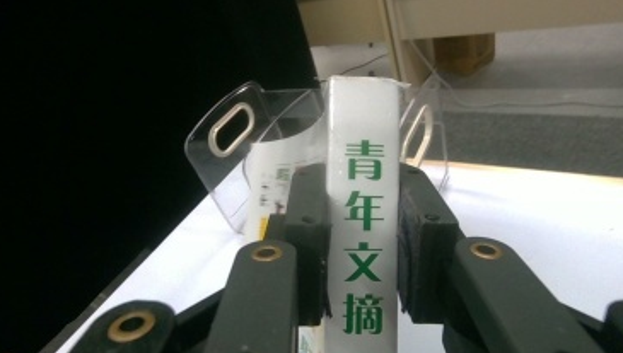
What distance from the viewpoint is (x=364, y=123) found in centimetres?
9.2

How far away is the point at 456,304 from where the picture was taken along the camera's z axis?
73mm

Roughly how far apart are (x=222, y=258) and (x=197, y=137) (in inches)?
5.91

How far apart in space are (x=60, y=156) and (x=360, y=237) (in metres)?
1.294

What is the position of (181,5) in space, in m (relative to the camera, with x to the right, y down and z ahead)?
(-0.464, -0.613, 1.323)

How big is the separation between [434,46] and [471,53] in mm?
185

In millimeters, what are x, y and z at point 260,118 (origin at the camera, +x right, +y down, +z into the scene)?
(-67, -77, 489)

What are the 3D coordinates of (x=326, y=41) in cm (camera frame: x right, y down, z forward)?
(7.7, -66.9, 182.0)

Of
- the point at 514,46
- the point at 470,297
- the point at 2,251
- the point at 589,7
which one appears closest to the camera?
the point at 470,297

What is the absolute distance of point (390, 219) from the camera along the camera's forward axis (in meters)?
0.089

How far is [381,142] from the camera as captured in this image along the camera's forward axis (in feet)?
0.299

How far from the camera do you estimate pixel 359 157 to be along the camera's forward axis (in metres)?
0.091

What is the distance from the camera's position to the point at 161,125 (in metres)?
1.372

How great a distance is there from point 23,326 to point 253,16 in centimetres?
127.5

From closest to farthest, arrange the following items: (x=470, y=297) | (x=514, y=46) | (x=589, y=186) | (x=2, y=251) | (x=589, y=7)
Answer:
1. (x=470, y=297)
2. (x=589, y=186)
3. (x=2, y=251)
4. (x=589, y=7)
5. (x=514, y=46)

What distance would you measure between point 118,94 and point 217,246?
97.9 cm

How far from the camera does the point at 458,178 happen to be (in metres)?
0.429

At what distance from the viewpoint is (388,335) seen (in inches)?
3.42

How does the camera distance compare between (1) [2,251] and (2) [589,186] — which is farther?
(1) [2,251]

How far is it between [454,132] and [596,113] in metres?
0.518

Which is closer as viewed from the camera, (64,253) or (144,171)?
(64,253)

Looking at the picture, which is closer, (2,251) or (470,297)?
(470,297)

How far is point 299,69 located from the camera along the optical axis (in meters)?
1.498
